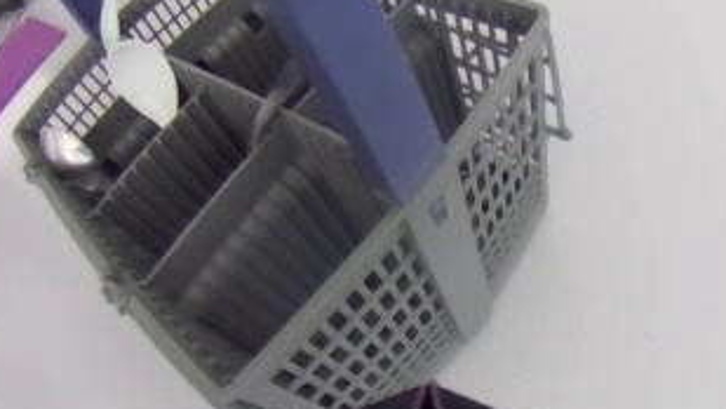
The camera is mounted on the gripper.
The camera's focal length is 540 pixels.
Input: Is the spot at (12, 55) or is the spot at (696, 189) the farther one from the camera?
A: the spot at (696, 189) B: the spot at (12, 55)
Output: B
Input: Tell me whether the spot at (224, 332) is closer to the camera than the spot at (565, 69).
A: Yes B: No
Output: A
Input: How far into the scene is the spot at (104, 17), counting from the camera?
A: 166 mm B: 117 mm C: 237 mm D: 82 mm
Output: C
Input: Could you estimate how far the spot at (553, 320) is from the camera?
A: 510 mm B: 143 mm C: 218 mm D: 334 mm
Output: C
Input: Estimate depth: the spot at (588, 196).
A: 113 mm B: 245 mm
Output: B
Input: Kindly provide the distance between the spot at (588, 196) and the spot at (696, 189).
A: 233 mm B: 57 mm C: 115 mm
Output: B
